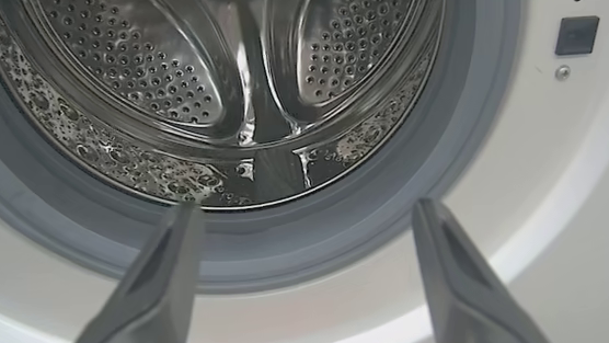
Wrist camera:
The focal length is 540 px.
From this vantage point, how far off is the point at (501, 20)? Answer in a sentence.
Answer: The point at (501, 20) lies at roughly 27.8 centimeters from the camera.
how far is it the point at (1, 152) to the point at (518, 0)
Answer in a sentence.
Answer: The Euclidean distance from the point at (1, 152) to the point at (518, 0) measures 29.5 centimeters.
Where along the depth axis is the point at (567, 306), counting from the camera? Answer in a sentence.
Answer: From the lens, the point at (567, 306) is about 38.4 centimeters away.
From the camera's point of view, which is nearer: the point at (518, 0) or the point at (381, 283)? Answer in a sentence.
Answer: Looking at the point at (518, 0) and the point at (381, 283), the camera sits closer to the point at (518, 0).
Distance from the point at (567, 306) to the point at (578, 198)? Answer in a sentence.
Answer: The direct distance between the point at (578, 198) and the point at (567, 306) works out to 9.8 centimeters.
